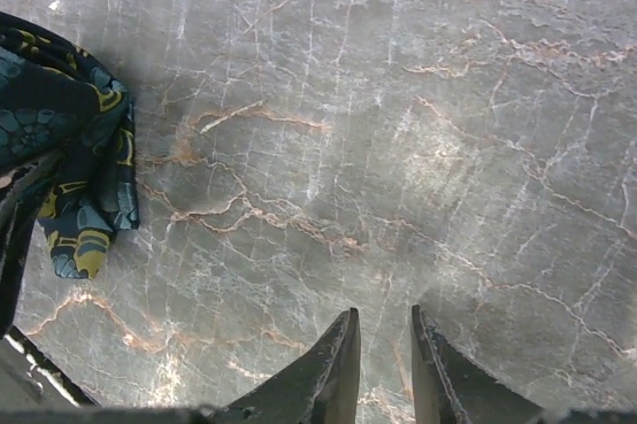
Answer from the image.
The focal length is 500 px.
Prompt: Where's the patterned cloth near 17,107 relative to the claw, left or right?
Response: left

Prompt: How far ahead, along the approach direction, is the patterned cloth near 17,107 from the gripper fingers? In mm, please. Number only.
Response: 65

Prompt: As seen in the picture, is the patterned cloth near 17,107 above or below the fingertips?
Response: above

